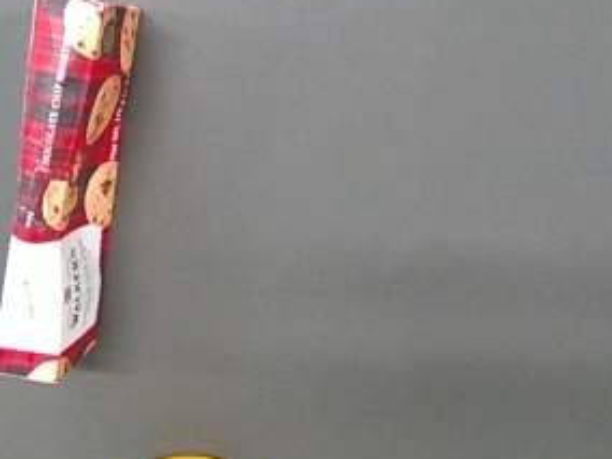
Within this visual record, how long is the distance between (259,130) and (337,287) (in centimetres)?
12.1

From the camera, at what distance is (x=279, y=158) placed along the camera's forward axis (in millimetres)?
559

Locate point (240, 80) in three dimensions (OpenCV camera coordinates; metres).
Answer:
(-0.043, -0.097, 0.547)

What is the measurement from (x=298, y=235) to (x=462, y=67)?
0.156m

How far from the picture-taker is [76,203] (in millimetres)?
499

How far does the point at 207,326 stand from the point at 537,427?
250 millimetres

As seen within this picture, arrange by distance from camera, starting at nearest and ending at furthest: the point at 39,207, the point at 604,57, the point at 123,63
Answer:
the point at 39,207 → the point at 123,63 → the point at 604,57

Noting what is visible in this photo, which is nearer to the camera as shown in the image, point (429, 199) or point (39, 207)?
point (39, 207)

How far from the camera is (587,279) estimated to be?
23.10 inches

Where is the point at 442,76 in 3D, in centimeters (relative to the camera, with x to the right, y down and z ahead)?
(8.9, -10.1, 55.1)

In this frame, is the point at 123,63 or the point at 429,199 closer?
the point at 123,63

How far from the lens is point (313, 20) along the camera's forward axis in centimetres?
54.0

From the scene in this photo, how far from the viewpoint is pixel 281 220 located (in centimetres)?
56.9

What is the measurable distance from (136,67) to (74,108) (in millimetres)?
83

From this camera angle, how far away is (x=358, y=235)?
0.573m

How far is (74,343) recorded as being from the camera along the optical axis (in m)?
0.525

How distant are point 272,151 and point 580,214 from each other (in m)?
0.215

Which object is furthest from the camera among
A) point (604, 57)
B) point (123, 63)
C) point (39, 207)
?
point (604, 57)

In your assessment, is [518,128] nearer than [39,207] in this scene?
No

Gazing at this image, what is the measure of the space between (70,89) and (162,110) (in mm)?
93

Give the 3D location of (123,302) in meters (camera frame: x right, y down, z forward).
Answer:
(-0.126, 0.051, 0.576)

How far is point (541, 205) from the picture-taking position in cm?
57.4

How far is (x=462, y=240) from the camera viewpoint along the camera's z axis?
577mm
